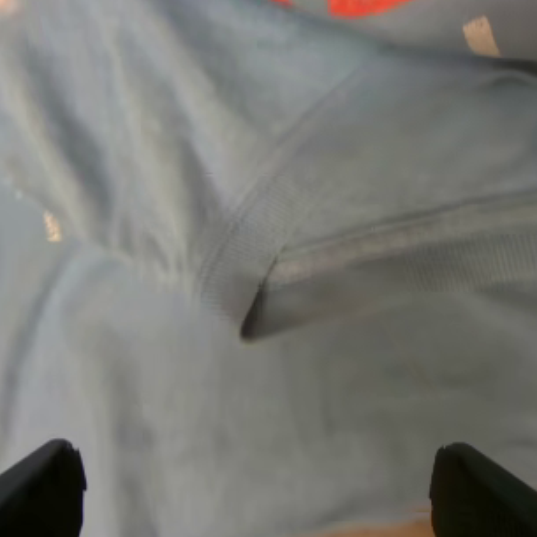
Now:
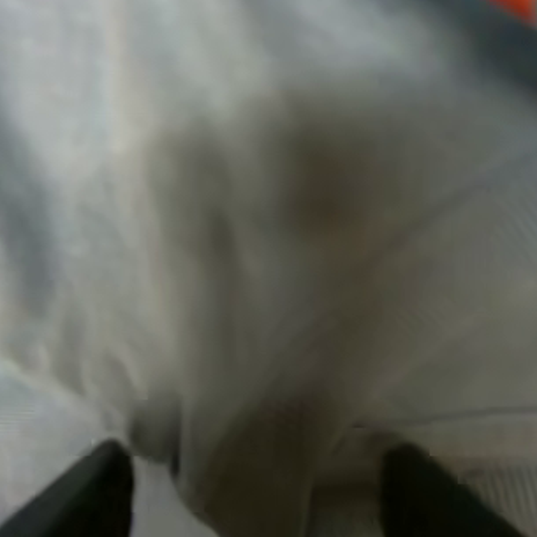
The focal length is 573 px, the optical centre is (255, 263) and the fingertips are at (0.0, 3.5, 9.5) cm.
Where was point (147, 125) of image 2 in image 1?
[140, 104]
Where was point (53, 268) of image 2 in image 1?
[111, 193]
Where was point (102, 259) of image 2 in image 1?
[134, 183]
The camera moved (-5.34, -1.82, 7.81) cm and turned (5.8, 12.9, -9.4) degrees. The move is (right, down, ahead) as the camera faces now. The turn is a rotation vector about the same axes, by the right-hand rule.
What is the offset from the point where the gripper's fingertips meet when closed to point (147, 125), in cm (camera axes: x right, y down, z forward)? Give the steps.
Same point in image 1: (140, 104)
Lens distortion: small
With the camera's turn undone = (140, 104) rotated by (-5.8, -12.9, 9.4) degrees = (27, 128)
Parallax in x = 27 - 147 = -120 px
Pixels from centre = 27 - 255 = -228 px
Depth = (focal length * move right - pixels from centre * move ahead) / parallax = (573 * (-5.34) - (-228) * 7.81) / (-120) = (-3059.82 - (-1780.68)) / (-120) = -1279.14 / (-120) = 10.7 cm
Right of the camera = (x - centre x) * depth / focal length = (147 - 255) * 10.7 / 573 = -2.0 cm
Down from the camera = (y - centre y) * depth / focal length = (125 - 263) * 10.7 / 573 = -2.6 cm
Offset = (right, down, depth) - fingertips = (-2.0, -2.6, 10.7) - (0.0, 3.5, 9.5) = (-2.0, -6.1, 1.2) cm
Between the fingers? no
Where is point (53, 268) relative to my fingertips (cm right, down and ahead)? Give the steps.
Same point in image 1: (111, 193)
Lens distortion: small
With the camera's turn undone = (111, 193) rotated by (-5.8, -12.9, 9.4) degrees = (-24, 213)
Parallax in x = -24 - 53 = -77 px
Pixels from centre = -24 - 255 = -279 px
Depth = (focal length * move right - pixels from centre * move ahead) / parallax = (573 * (-5.34) - (-279) * 7.81) / (-77) = (-3059.82 - (-2178.99)) / (-77) = -880.83 / (-77) = 11.4 cm
Right of the camera = (x - centre x) * depth / focal length = (53 - 255) * 11.4 / 573 = -4.0 cm
Down from the camera = (y - centre y) * depth / focal length = (268 - 263) * 11.4 / 573 = 0.1 cm
Offset = (right, down, depth) - fingertips = (-4.0, 0.1, 11.4) - (0.0, 3.5, 9.5) = (-4.0, -3.4, 1.9) cm
Between the fingers? no
